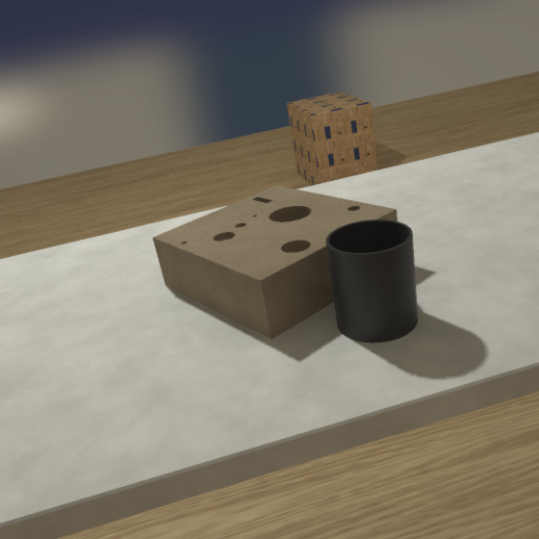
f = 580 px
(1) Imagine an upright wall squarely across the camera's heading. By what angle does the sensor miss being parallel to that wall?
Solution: About 25 deg.
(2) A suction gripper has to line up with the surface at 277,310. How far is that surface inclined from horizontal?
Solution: About 90 deg.
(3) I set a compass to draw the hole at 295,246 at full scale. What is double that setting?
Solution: About 3 cm.
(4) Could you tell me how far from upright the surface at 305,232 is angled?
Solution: About 90 deg.
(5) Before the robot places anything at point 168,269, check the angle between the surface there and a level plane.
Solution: About 90 deg.
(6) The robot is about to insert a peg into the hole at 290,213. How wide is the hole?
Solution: About 5 cm.
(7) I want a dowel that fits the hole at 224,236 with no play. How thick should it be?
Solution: About 3 cm.
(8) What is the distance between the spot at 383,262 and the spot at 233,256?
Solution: About 17 cm.
